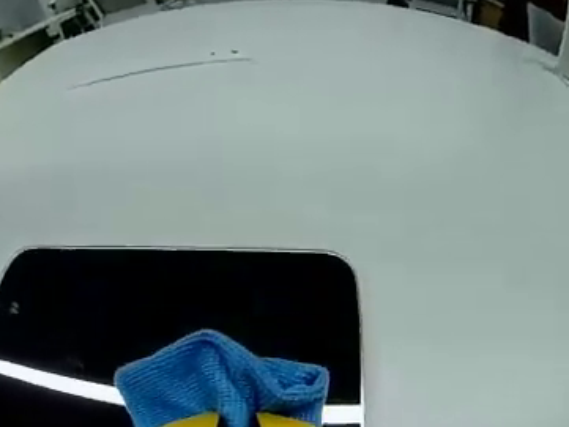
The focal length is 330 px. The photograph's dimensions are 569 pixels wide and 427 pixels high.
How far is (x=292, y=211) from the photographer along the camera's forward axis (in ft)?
0.693

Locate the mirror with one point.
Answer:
(92, 319)

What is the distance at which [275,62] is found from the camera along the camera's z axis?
16.37 inches

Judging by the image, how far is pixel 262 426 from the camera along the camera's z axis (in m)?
0.088

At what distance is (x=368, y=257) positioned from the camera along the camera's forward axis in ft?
0.609

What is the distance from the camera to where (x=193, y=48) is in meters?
0.490

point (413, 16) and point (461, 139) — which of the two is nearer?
point (461, 139)

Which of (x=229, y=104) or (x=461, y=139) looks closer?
(x=461, y=139)

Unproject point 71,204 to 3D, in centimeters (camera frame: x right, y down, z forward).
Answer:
(-16.7, -1.3, 22.6)

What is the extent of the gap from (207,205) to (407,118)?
0.709 ft

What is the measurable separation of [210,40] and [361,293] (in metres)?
0.520

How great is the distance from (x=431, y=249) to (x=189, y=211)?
0.156 meters

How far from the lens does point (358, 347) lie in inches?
5.54

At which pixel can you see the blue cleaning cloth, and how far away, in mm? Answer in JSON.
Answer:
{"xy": [226, 386], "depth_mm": 101}

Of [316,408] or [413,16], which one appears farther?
[413,16]

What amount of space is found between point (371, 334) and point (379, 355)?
1.1cm

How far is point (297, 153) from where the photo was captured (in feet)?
0.849

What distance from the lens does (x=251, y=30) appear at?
1.815ft

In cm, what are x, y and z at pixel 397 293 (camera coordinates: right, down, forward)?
(6.3, 4.1, 16.9)
